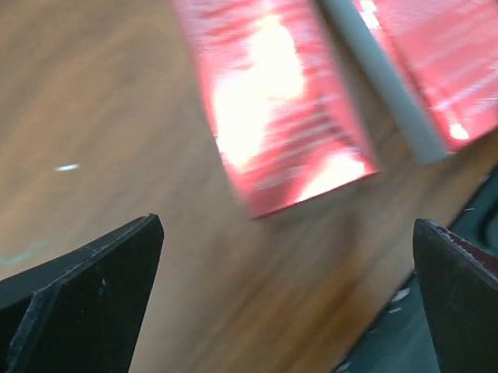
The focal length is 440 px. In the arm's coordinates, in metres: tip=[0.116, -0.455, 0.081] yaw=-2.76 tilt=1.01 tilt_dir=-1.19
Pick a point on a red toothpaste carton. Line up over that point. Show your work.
Red toothpaste carton: pixel (457, 73)
Where the gripper would land: (288, 232)
Error right in the picture ≈ 0.071 m
Error up in the picture ≈ 0.066 m
Picture right, in the arm's axes = (cos(yaw), sin(yaw)) = (cos(-2.76), sin(-2.76)) = (-0.928, -0.372)
Picture up, in the arm's axes = (-sin(yaw), cos(yaw)) = (0.372, -0.928)
Move = error right · picture right + error up · picture up = 0.071 · (-0.928, -0.372) + 0.066 · (0.372, -0.928) = (-0.041, -0.088) m
Target = tip + move = (0.116, -0.455) + (-0.041, -0.088) = (0.075, -0.543) m
Distance to move = √((-0.041)² + (-0.088)²) = 0.097 m
Lined up before moving (within 0.02 m)? 0.097 ≥ 0.02, so no
